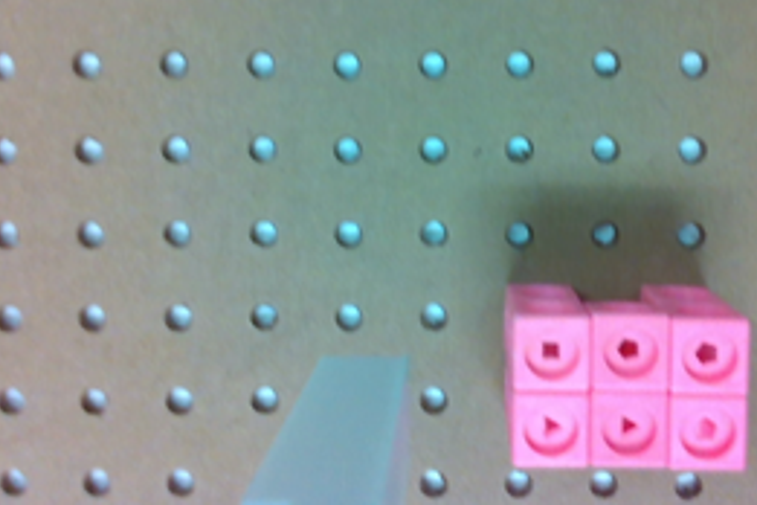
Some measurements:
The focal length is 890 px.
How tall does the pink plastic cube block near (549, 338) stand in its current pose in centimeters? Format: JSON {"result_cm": 4.0}
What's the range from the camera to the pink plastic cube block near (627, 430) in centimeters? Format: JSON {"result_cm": 22.5}
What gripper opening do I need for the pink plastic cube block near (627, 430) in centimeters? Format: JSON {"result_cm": 1.9}
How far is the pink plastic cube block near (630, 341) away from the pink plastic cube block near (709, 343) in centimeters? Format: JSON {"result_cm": 1.9}
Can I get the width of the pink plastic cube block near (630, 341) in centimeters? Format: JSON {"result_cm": 1.9}
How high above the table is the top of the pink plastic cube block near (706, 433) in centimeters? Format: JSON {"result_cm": 4.1}
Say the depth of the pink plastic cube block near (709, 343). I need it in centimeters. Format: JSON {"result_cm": 22.4}
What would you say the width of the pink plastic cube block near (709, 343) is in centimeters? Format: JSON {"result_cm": 1.9}
